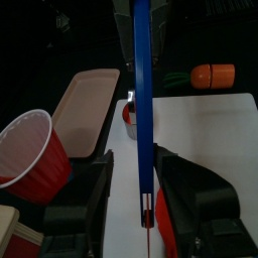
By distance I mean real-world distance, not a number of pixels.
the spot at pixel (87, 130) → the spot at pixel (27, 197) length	16 cm.
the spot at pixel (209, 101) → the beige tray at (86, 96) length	29 cm.
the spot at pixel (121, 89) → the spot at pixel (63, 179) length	22 cm.
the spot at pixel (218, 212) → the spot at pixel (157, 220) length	16 cm.
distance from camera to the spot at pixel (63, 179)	25 cm.
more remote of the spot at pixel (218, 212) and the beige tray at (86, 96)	The beige tray at (86, 96).
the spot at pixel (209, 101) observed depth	31 cm.
